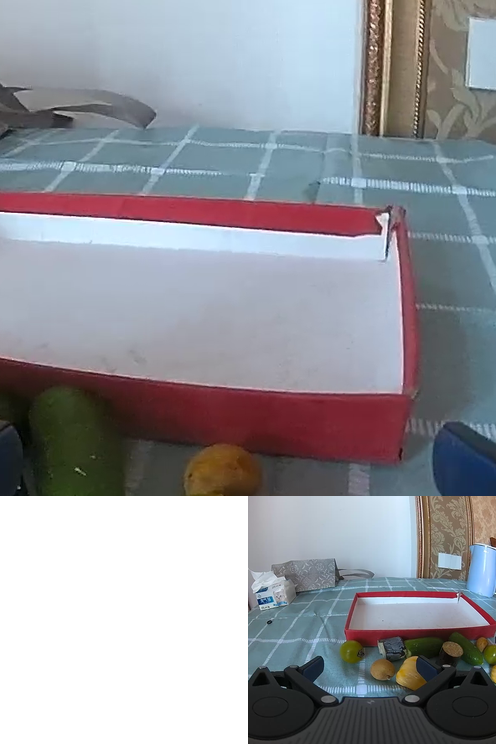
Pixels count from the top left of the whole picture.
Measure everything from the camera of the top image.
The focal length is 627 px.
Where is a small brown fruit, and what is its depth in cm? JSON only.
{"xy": [223, 471], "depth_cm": 20.8}
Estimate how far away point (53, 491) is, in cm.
19.4
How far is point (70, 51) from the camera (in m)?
0.852
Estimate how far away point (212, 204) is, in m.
0.403
